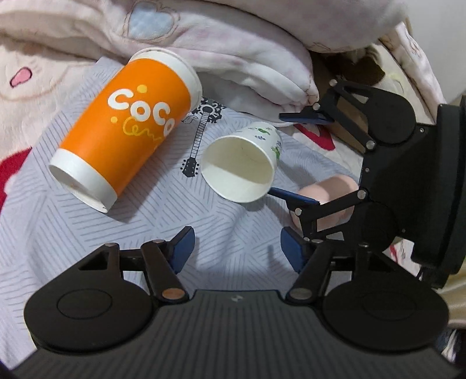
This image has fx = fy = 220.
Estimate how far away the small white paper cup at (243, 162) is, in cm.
20.4
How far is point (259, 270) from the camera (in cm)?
20.9
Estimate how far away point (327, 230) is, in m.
0.168
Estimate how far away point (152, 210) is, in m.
0.180
